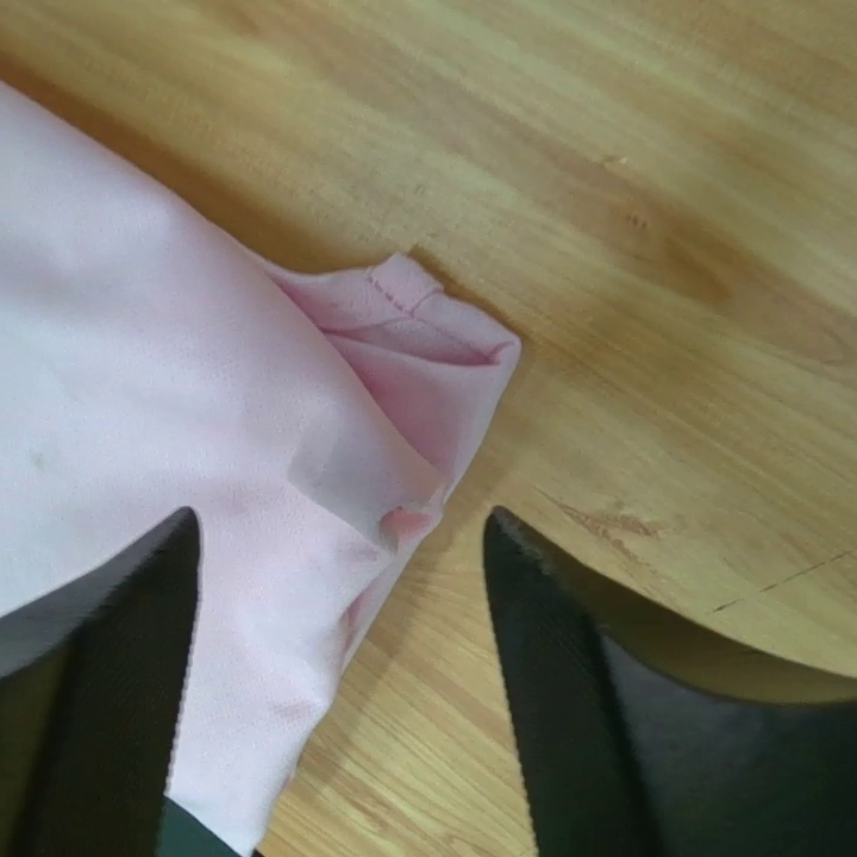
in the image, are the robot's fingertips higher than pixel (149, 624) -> yes
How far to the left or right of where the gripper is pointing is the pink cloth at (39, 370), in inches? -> left 3.3 inches
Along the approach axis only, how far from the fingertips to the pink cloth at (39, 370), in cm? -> 6.4 centimetres
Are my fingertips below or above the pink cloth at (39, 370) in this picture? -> below
